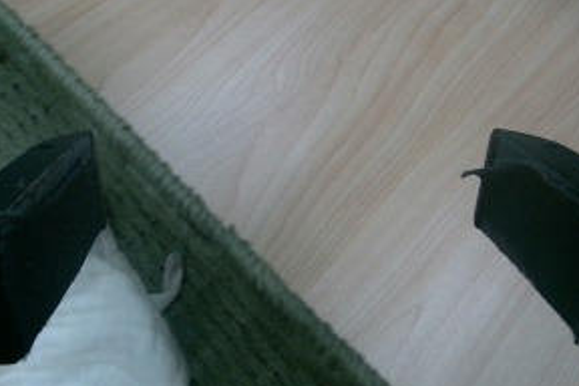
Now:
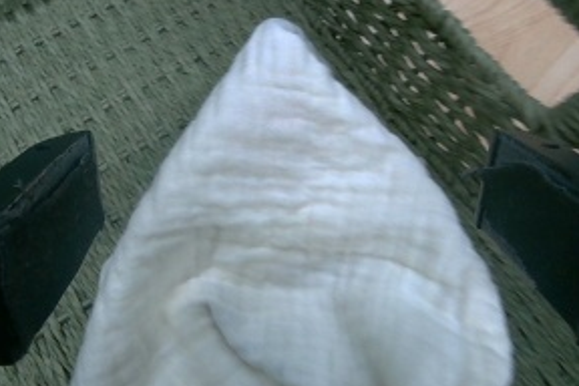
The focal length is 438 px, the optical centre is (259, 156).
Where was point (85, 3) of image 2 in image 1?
out of view
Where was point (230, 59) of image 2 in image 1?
hidden
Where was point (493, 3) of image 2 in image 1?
[245, 99]
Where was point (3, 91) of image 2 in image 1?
out of view
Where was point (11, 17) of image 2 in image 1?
out of view
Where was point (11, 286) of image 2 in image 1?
on the gripper
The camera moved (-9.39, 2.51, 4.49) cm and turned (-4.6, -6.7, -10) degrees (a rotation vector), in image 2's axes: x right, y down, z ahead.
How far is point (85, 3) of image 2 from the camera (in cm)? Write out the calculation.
In image 1: out of view, so can't triangulate
Depth by eye ≈ 22.5 cm
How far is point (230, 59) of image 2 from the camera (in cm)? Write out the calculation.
In image 1: hidden, so can't triangulate
Depth by eye ≈ 21.4 cm
